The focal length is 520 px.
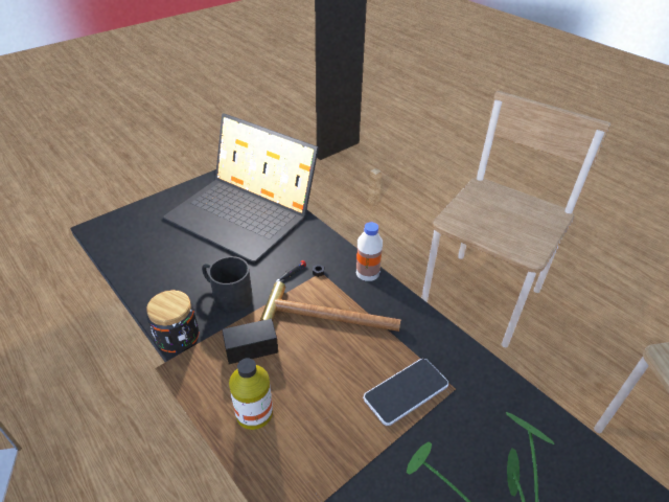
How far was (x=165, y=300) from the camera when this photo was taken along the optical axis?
3.325 ft

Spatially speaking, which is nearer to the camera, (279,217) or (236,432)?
(236,432)

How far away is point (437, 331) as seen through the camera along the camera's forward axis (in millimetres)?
1093

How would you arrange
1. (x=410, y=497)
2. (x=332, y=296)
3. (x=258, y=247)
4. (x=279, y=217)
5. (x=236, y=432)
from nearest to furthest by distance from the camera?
(x=410, y=497), (x=236, y=432), (x=332, y=296), (x=258, y=247), (x=279, y=217)

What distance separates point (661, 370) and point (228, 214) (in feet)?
4.324

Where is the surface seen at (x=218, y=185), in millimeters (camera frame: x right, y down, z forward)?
(-320, -181, 1445)

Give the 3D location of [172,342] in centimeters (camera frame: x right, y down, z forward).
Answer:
(-31.4, 17.8, 101.4)

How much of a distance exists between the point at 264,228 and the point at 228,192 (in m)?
0.188

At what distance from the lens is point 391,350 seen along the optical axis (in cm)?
105.2

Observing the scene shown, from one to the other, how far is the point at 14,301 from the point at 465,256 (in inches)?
81.75

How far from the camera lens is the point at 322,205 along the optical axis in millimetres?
2840

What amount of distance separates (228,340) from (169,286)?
25.9 cm

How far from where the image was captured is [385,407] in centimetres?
94.9

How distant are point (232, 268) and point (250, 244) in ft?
0.446

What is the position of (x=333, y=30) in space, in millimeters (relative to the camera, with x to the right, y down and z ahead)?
(-3, -1142, 2708)

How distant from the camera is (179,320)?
98.9 cm

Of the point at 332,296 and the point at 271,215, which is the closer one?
the point at 332,296

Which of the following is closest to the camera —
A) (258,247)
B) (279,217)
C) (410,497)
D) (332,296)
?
(410,497)

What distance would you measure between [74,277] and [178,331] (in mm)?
1674

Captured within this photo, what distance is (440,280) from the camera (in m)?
2.428

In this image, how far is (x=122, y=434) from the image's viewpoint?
1843 mm

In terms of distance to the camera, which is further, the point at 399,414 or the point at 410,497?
the point at 399,414

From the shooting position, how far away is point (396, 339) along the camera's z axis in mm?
1074
